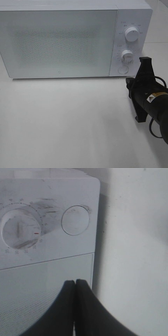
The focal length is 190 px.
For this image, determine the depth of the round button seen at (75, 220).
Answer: Around 21.3 cm.
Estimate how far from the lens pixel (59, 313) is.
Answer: Around 8.0 cm.
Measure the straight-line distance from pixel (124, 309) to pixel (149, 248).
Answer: Around 9.4 cm.
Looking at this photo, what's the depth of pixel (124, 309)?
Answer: Around 24.0 cm.
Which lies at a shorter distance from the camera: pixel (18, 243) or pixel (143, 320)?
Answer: Pixel (18, 243).
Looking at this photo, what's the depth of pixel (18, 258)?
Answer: Around 20.4 cm.
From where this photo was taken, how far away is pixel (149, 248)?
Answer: Around 18.2 cm.
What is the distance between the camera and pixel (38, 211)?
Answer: Around 19.1 cm.
